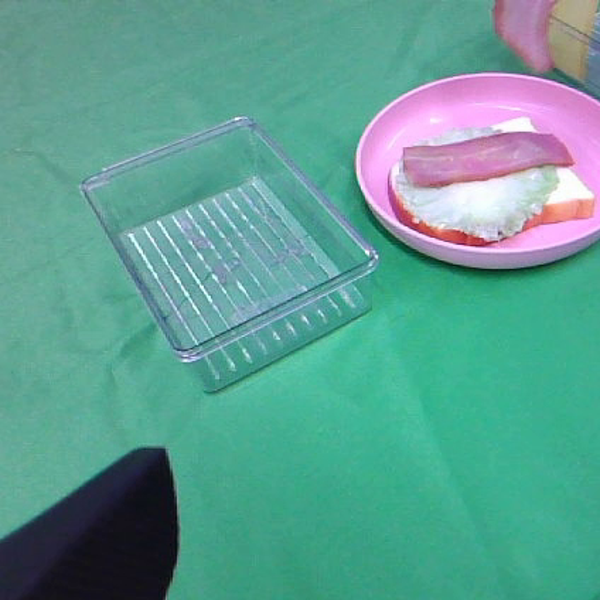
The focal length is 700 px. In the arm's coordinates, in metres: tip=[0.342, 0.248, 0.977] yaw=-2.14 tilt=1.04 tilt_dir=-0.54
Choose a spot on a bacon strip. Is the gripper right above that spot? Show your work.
Bacon strip: at (500, 154)
Where the gripper would land: below the image
Error right in the image ≈ 0.067 m
Error up in the image ≈ 0.360 m
Image right, in the arm's axes = (cos(yaw), sin(yaw)) = (cos(-2.14), sin(-2.14)) = (-0.539, -0.842)
Image up, in the arm's axes = (-sin(yaw), cos(yaw)) = (0.842, -0.539)
Move = error right × image right + error up × image up = 0.067 × (-0.539, -0.842) + 0.360 × (0.842, -0.539) = (0.267, -0.250) m
Goal = tip + move = (0.342, 0.248) + (0.267, -0.250) = (0.609, -0.002) m
Length of the move = √(0.267² + (-0.250)²) = 0.366 m
Lined up (within 0.02 m)? 0.366 ≥ 0.02, so no
